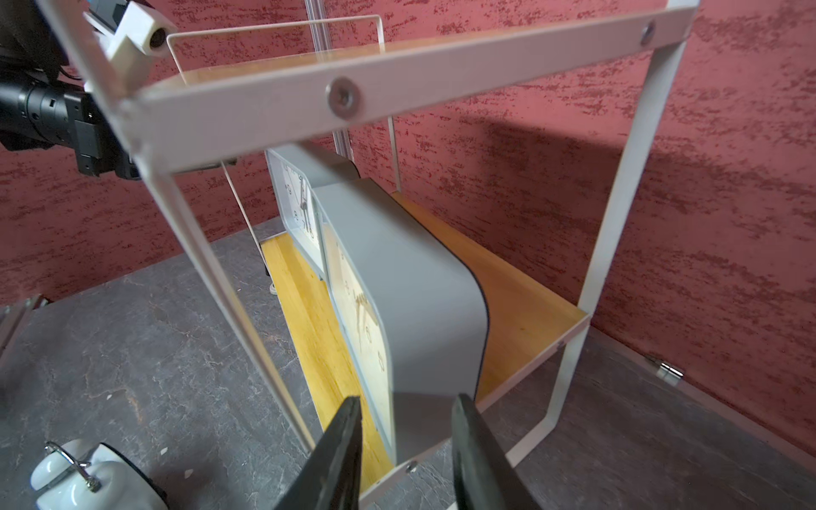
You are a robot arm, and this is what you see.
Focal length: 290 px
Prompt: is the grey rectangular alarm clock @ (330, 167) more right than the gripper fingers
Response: no

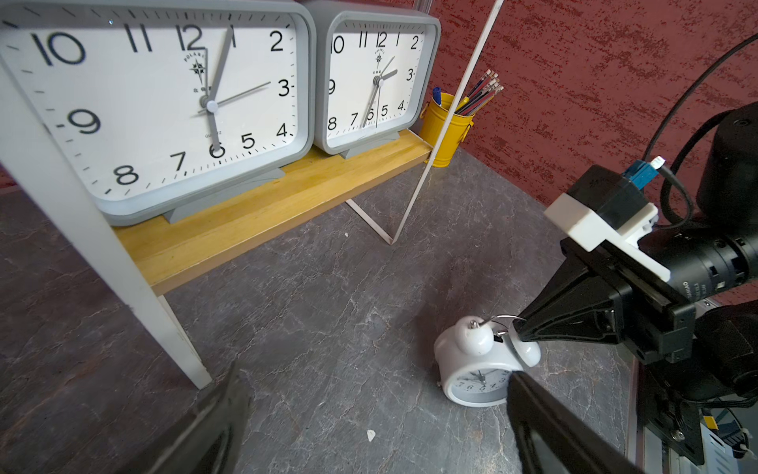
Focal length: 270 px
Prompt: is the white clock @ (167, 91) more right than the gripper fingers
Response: no

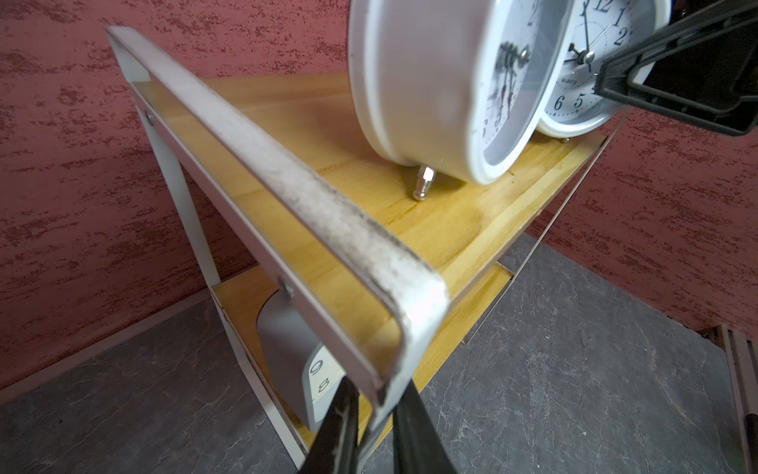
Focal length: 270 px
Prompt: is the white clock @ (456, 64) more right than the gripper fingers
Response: yes

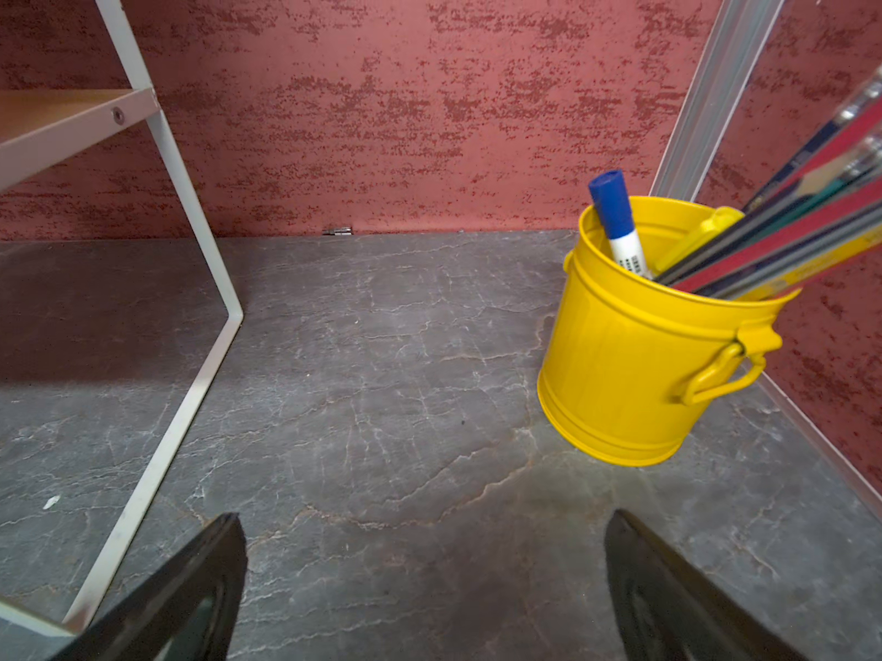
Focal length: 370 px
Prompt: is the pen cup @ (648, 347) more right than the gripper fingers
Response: yes

